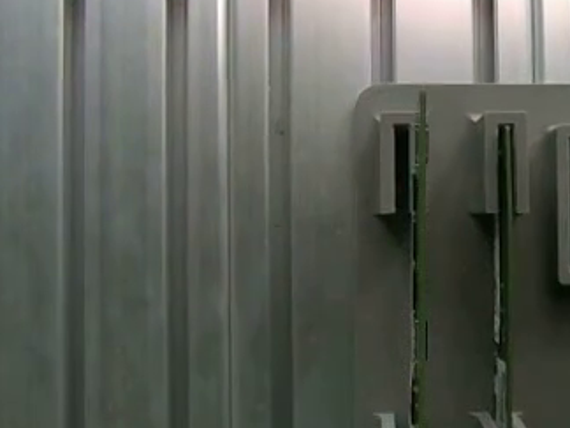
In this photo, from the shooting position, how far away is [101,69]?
0.28 meters

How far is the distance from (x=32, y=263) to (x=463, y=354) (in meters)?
0.17

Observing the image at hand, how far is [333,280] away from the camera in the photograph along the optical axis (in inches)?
10.42

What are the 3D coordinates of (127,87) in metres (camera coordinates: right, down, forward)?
(-0.060, -0.049, 0.277)

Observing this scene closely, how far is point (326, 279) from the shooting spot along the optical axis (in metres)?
0.27

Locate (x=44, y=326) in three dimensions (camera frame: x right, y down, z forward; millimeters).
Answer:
(-90, 43, 280)

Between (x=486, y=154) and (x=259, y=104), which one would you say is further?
(x=259, y=104)

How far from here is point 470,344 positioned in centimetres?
25.2

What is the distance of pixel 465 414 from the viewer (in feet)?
0.82

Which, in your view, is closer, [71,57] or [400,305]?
[400,305]

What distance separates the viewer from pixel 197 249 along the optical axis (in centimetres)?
27.3

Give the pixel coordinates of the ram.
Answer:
(419,265)

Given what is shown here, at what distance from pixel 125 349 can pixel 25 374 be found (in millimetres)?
39

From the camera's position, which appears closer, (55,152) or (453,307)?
(453,307)

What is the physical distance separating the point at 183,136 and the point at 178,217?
0.103ft

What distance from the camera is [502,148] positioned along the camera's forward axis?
0.741 feet

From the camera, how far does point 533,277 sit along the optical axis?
24.9 cm

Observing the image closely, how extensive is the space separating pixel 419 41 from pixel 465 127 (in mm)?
39
